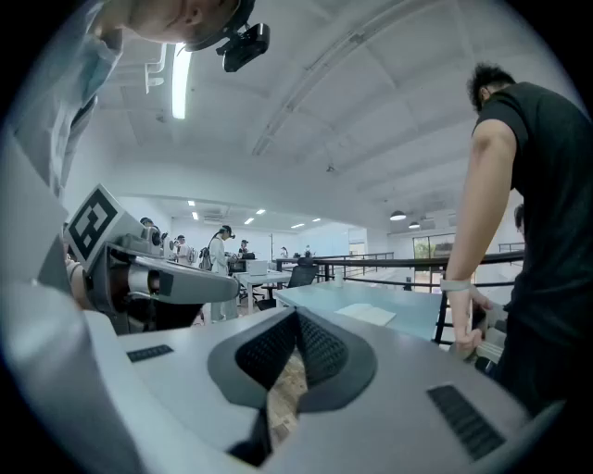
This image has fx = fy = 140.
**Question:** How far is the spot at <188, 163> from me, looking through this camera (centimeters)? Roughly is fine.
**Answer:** The depth is 218 centimeters.

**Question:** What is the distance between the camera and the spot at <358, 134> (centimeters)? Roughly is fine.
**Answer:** Roughly 272 centimeters.

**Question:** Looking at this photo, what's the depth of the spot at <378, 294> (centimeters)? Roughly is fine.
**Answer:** Somewhere near 99 centimeters.

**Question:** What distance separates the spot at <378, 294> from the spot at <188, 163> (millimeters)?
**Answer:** Best guess: 3681 millimeters.

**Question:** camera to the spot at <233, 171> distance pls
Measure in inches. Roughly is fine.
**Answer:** Depth: 106 inches.

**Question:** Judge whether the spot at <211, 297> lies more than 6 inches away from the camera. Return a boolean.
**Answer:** false

